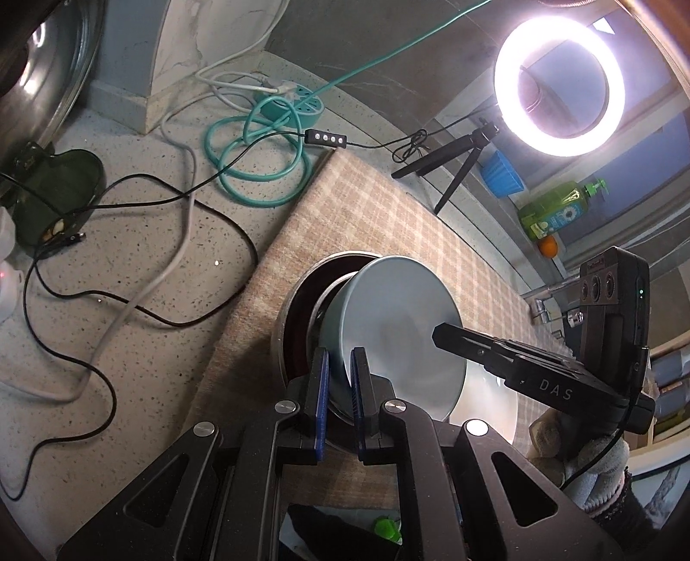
Which is more close to camera, the spot at column 418, row 289 or the spot at column 558, row 295? The spot at column 418, row 289
What's the range from the camera to the spot at column 240, row 189, in mm? 272mm
Estimate the camera's range to the spot at column 468, row 335. Report lengths in mm. 160mm
Where along the depth axis is the spot at column 283, row 248, counting from the camera, in mm? 236mm
